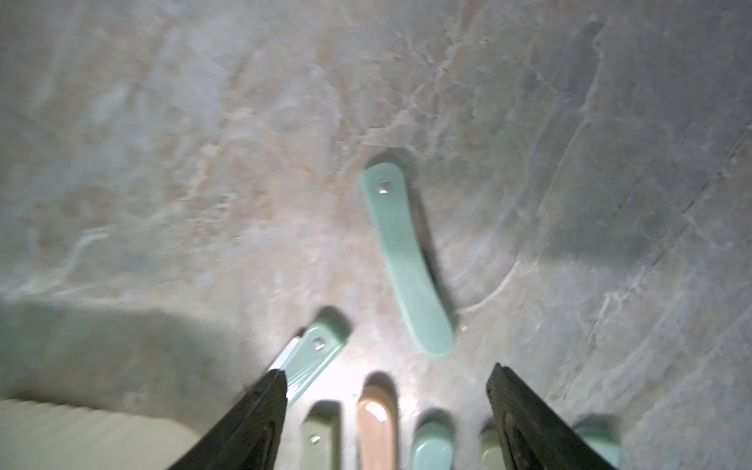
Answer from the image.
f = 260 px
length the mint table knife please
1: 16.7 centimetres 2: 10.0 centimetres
2

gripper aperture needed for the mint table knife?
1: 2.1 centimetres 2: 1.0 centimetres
1

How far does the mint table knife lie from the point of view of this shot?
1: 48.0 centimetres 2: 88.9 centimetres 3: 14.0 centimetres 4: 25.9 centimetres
3

